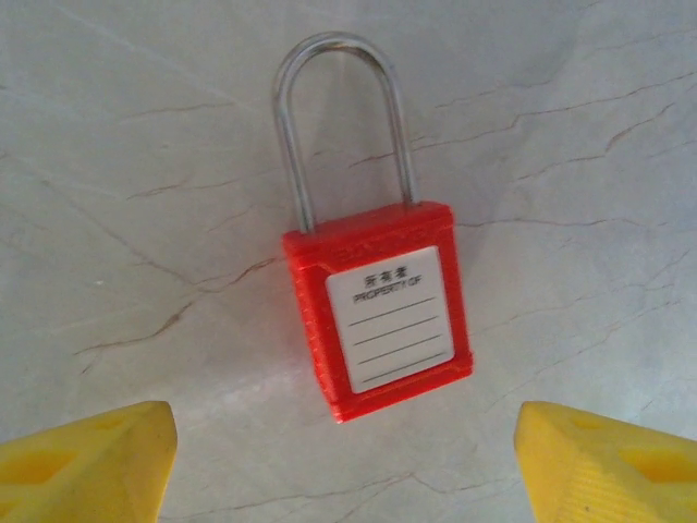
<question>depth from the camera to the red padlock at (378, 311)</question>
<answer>0.098 meters</answer>
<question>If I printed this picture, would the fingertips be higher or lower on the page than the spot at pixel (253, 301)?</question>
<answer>lower</answer>
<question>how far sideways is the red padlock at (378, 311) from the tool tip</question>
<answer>0.008 meters right</answer>
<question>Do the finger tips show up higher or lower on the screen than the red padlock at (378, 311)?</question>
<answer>lower</answer>
